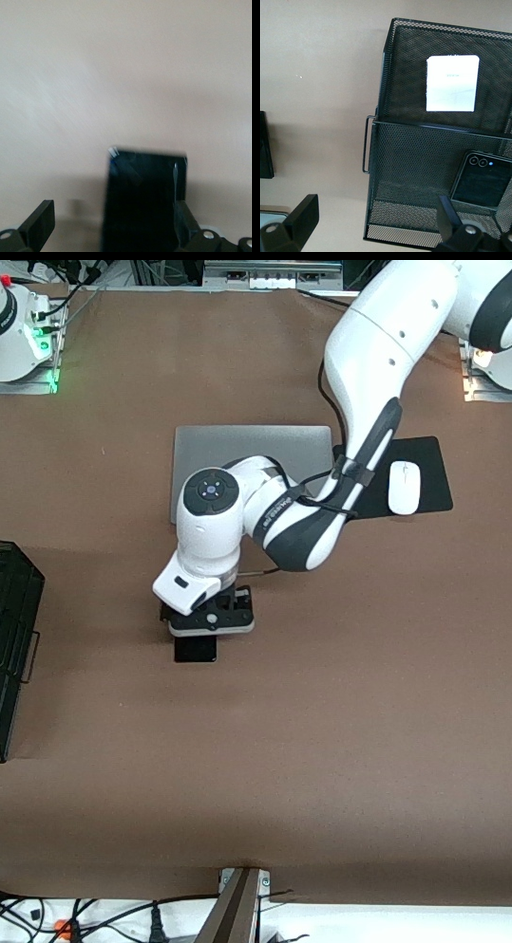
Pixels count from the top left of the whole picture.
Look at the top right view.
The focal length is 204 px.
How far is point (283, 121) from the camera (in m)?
0.431
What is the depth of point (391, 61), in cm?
37.7
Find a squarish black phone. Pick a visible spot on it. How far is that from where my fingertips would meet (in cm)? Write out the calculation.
Where the fingertips would meet: at (379, 200), depth ≈ 16.4 cm
Squarish black phone: at (483, 180), depth ≈ 29.0 cm
Ahead = object depth - fingertip depth = 29.0 - 16.4 = 12.6 cm
Right of the fingertips ≈ 14.0 cm
Down from the fingertips ≈ 1.7 cm
Straight-line distance = √(ahead² + right² + down²) = √(12.6² + 14.0² + 1.7²) = 18.9 cm
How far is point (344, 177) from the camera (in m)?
0.463
